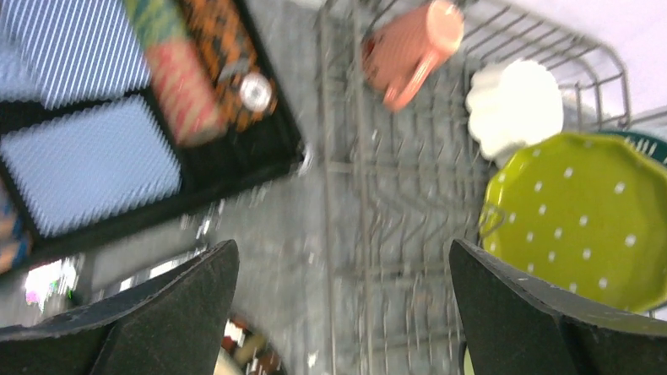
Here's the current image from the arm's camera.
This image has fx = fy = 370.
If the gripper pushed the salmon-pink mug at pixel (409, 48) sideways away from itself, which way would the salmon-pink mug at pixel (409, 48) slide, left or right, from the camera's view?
Right.
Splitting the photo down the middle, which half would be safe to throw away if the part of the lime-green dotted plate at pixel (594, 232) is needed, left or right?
Left.
